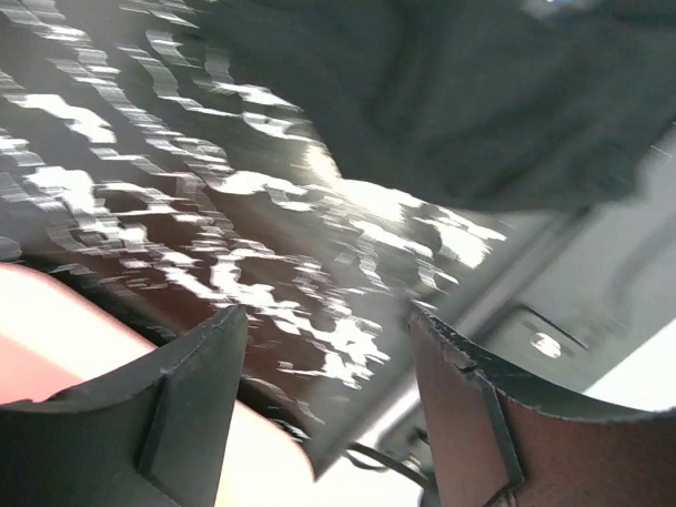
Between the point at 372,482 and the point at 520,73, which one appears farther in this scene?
the point at 372,482

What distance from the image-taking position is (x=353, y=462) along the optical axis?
426 millimetres

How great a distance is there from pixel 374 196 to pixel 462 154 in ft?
0.226

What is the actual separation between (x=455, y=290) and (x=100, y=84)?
11.70 inches

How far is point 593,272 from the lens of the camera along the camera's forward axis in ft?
1.063

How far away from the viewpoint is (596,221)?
0.310m

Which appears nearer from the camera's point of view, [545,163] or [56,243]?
[545,163]

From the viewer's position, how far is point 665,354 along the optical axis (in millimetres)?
348

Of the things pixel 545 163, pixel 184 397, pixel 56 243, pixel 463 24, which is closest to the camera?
pixel 184 397

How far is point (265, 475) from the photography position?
0.409 m

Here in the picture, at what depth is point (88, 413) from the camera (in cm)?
5.2

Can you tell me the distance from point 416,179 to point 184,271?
197 millimetres

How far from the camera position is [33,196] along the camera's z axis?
0.331 m

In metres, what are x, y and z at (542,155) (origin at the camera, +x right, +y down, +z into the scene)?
(0.129, -0.062, 0.274)

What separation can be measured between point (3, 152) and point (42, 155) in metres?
0.030

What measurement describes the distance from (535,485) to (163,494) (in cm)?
6.2

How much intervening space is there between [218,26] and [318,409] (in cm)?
32.5

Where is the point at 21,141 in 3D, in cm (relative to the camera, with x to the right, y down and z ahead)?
(-23.2, -8.2, 31.3)

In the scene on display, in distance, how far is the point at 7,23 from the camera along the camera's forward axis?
28.0 centimetres

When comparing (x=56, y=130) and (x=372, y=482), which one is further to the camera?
(x=372, y=482)

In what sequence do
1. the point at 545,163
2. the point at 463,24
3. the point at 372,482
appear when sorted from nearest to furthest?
the point at 463,24, the point at 545,163, the point at 372,482

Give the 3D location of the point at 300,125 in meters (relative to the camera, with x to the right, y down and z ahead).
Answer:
(-0.026, -0.087, 0.295)

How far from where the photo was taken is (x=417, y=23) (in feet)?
0.802
